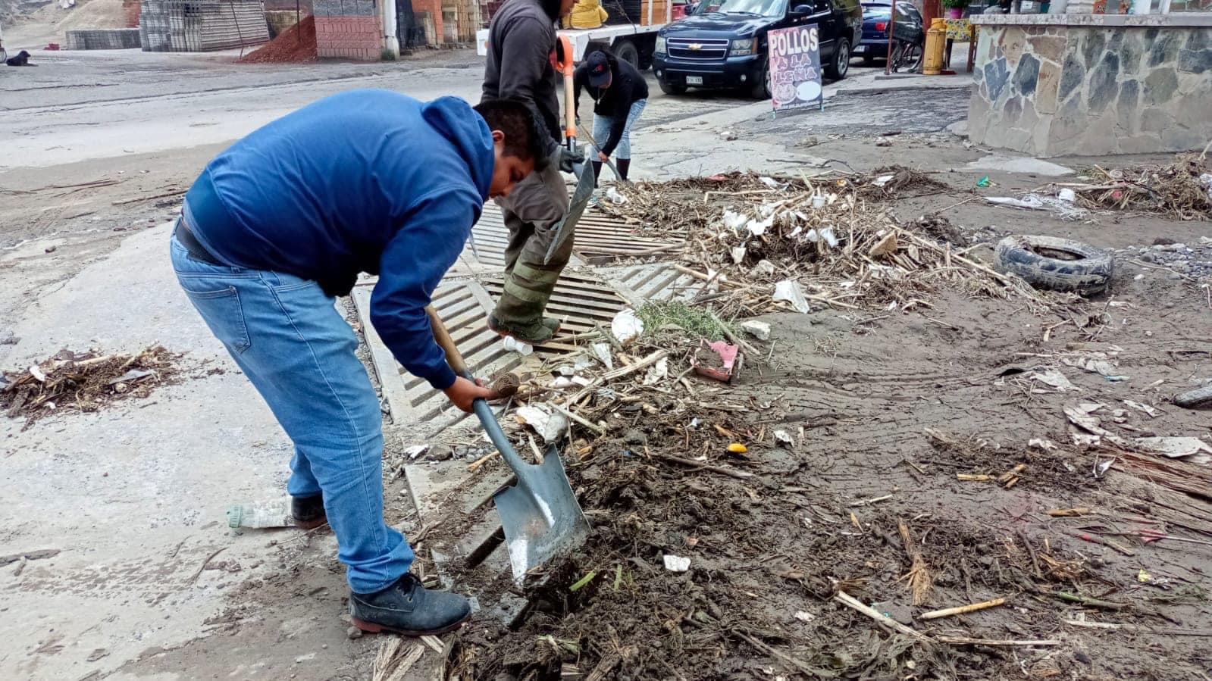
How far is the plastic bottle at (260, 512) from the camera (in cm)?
328.3
